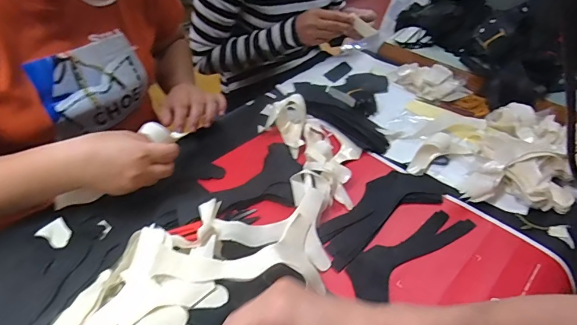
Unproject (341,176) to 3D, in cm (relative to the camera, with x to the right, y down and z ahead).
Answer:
(6.9, 1.8, 51.7)

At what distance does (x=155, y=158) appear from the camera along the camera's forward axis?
0.45 m

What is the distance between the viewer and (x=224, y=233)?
1.355 ft

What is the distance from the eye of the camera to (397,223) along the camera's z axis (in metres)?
0.49

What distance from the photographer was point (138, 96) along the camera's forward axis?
594mm

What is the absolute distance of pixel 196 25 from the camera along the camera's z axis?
0.83 metres

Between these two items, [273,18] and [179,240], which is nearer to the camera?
[179,240]

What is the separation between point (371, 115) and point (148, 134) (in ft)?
1.20

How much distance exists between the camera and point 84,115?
0.53 m

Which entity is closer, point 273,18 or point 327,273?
point 327,273

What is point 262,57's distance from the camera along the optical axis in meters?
0.85

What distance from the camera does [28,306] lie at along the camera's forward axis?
0.36 meters

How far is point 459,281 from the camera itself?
43.8 cm

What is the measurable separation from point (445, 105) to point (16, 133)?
657 mm

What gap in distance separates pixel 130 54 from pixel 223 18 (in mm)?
299

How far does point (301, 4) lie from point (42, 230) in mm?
685

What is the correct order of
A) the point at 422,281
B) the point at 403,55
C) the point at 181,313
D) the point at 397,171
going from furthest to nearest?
the point at 403,55
the point at 397,171
the point at 422,281
the point at 181,313

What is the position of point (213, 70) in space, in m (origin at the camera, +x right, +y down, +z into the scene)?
(-0.172, -0.209, 0.899)

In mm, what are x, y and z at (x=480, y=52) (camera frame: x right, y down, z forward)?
(364, -208, 747)

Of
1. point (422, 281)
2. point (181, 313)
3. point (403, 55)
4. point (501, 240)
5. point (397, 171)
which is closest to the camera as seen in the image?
point (181, 313)

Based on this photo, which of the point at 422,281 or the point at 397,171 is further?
the point at 397,171

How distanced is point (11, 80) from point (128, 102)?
153 millimetres

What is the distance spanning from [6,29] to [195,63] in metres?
0.46
